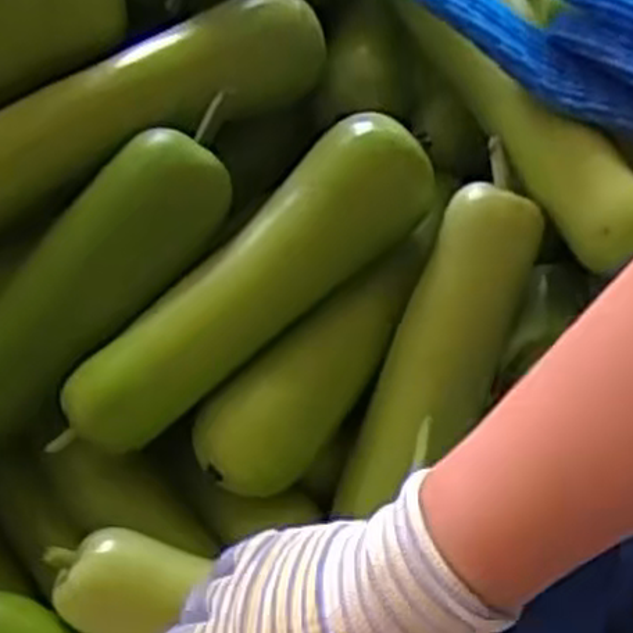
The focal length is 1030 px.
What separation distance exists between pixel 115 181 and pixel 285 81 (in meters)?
0.12

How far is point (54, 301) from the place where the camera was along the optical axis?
56.0 centimetres

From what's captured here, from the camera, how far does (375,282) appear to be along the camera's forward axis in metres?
0.58

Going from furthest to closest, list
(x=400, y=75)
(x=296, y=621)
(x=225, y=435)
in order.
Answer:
1. (x=400, y=75)
2. (x=225, y=435)
3. (x=296, y=621)

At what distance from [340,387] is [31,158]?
20.2 centimetres

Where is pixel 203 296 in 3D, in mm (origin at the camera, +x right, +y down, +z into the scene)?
(-58, -8, 545)

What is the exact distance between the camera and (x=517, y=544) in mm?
312

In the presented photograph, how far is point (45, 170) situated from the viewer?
1.885ft

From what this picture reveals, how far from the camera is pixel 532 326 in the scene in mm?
602

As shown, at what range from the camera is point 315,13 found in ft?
2.06

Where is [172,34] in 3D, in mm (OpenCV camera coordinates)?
(-75, -146, 585)

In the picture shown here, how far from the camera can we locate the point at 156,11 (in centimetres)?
64.1

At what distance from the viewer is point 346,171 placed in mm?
559

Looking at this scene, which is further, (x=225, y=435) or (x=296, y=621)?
(x=225, y=435)

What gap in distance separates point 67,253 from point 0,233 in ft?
0.14

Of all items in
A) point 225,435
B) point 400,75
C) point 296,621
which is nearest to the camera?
point 296,621

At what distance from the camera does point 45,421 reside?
571 millimetres

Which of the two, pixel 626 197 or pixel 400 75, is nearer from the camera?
pixel 626 197

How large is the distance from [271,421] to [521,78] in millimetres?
222

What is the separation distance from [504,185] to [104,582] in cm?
30.7

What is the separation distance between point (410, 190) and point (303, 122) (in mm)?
105

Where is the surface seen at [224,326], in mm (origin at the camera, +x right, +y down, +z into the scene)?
(-47, 7, 549)
